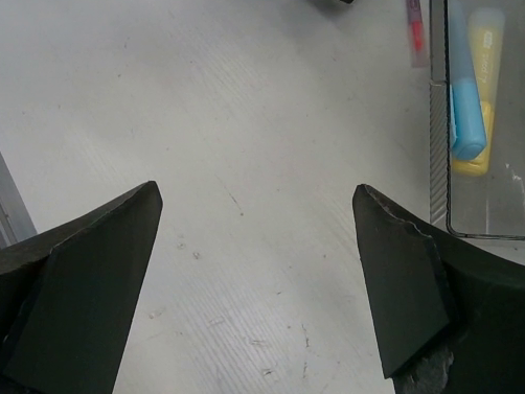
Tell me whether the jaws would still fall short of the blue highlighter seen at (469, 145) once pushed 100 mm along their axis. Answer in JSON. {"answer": false}
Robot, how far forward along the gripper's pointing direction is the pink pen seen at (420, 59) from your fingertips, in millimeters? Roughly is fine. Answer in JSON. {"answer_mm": 199}
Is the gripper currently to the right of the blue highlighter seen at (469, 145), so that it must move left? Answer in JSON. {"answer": false}
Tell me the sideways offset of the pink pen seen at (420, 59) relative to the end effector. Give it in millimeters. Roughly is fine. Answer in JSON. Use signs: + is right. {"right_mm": 131}
